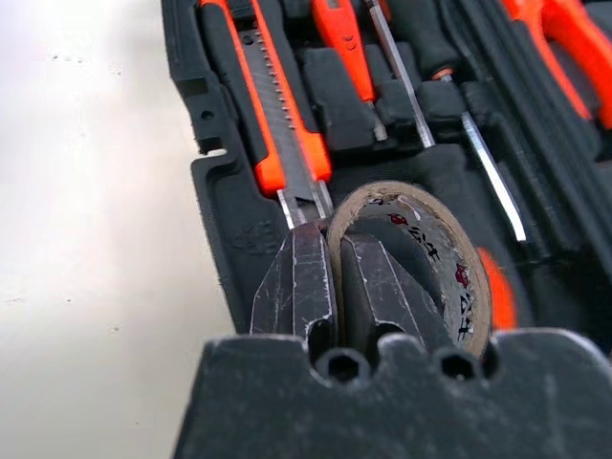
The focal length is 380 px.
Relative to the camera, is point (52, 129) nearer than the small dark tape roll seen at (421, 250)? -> no
